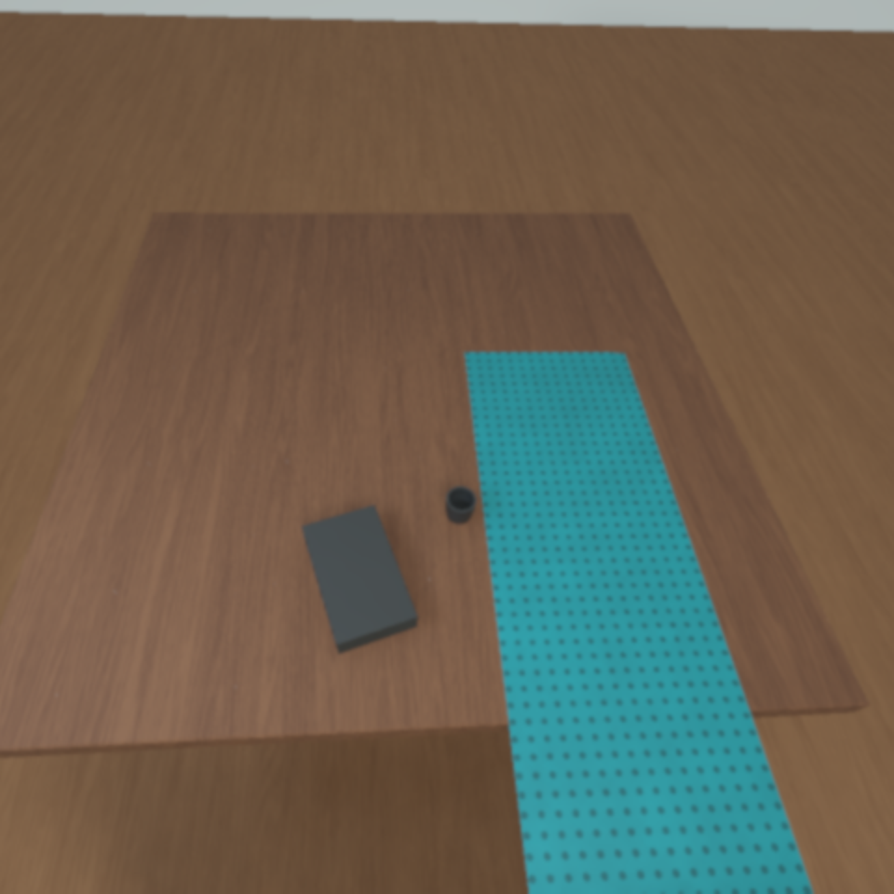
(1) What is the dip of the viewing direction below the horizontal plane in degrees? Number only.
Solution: 52
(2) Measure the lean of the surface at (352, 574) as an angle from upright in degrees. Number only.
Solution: 90
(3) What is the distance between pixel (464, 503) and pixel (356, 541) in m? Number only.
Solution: 0.135
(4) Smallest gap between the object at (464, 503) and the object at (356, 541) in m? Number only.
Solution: 0.075
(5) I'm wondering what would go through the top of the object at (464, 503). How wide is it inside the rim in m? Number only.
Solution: 0.029
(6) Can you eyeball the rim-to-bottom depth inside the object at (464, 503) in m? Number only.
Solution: 0.022
